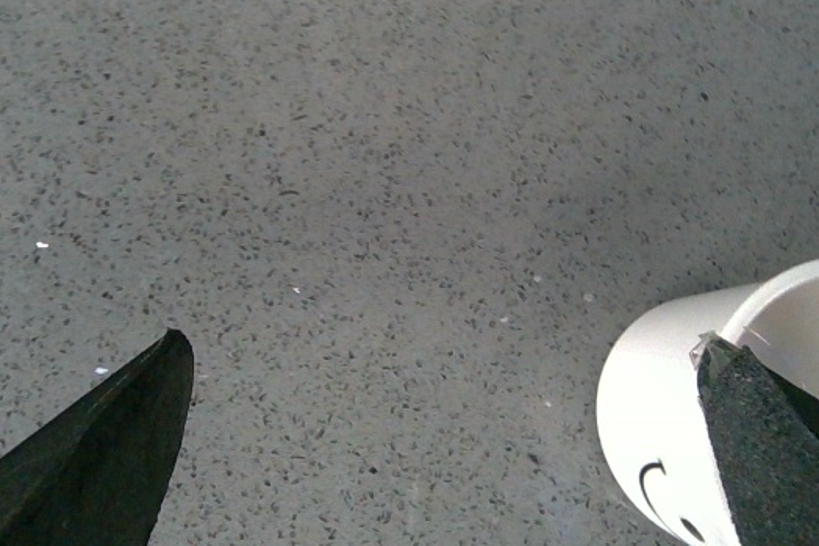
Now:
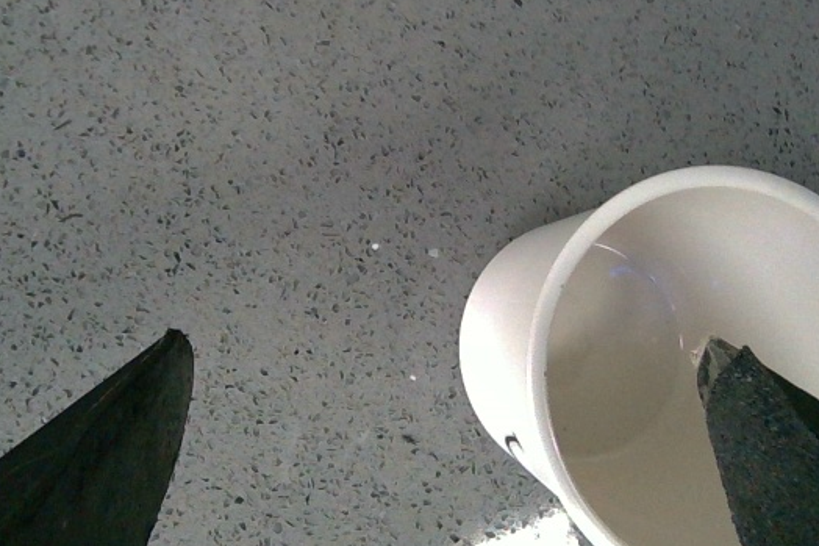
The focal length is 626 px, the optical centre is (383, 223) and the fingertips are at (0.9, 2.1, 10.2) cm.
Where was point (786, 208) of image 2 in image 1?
out of view
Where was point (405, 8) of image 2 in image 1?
[602, 82]
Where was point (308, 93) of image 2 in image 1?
[506, 135]
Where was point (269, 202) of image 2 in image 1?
[451, 218]
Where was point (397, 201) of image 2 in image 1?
[564, 244]
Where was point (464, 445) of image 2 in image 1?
[583, 479]
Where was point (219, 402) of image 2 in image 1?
[375, 381]
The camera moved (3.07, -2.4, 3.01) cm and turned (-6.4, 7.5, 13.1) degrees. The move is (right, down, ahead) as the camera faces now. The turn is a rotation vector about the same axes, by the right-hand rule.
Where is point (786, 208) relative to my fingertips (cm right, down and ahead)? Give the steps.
Match in image 1: out of view, so can't triangulate
Depth by eye ~ 14.3 cm
Right of the camera = (x - centre x) * depth / focal length = (786 - 383) * 14.3 / 626 = 9.2 cm
Down from the camera = (y - centre y) * depth / focal length = (208 - 223) * 14.3 / 626 = -0.3 cm
From the fingertips = (right, down, depth) - fingertips = (9.2, -0.3, 14.3) - (0.9, 2.1, 10.2) = (8.3, -2.4, 4.1) cm
Is that point where the fingertips would close? no
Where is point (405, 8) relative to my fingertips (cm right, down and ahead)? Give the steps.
Match in image 1: (602, 82)
Lens distortion: small
Without the rotation = (602, 82) rotated by (6.4, -7.5, -13.1) degrees = (475, -25)
Parallax in x = 475 - 405 = 70 px
Pixels from centre = 475 - 383 = 92 px
Depth = (focal length * move right - pixels from centre * move ahead) / parallax = (626 * 3.07 - 92 * 3.01) / 70 = (1921.82 - 276.92) / 70 = 1644.9 / 70 = 23.5 cm
Right of the camera = (x - centre x) * depth / focal length = (405 - 383) * 23.5 / 626 = 0.8 cm
Down from the camera = (y - centre y) * depth / focal length = (8 - 223) * 23.5 / 626 = -8.1 cm
From the fingertips = (right, down, depth) - fingertips = (0.8, -8.1, 23.5) - (0.9, 2.1, 10.2) = (-0.1, -10.2, 13.3) cm
Is that point where the fingertips would close? no
